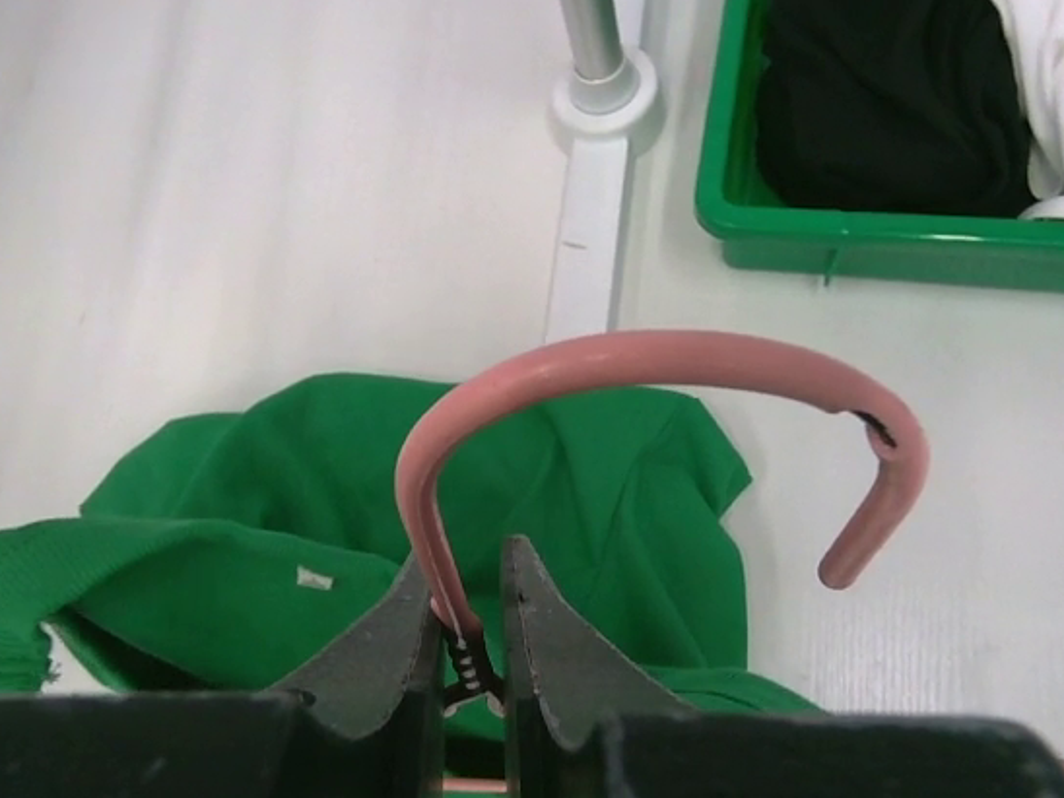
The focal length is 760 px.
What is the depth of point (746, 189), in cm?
37.7
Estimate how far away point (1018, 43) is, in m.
0.29
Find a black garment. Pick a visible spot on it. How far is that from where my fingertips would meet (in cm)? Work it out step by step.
Where the fingertips would meet: pixel (479, 554), depth ≈ 14.9 cm
Black garment: pixel (890, 113), depth ≈ 29.9 cm
Ahead = object depth − fingertip depth = 29.9 − 14.9 = 15.0 cm
Right of the fingertips ≈ 15.9 cm
Down from the fingertips ≈ -15.4 cm
Distance = √(ahead² + right² + down²) = √(15.0² + 15.9² + (-15.4)²) = 26.7 cm
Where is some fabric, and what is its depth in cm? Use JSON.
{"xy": [1063, 22], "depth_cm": 28.2}
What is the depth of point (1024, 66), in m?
0.29
